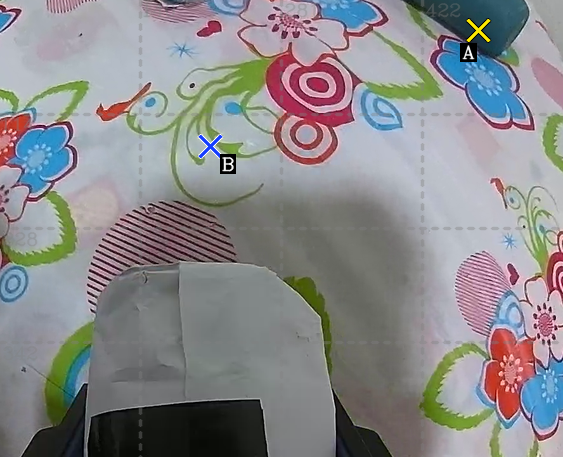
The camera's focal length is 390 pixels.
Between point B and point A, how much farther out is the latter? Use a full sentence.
Point A is more remote from the camera than point B by 5.4 centimetres.
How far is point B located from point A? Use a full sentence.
The straight-line distance between point B and point A is 21.1 centimetres.
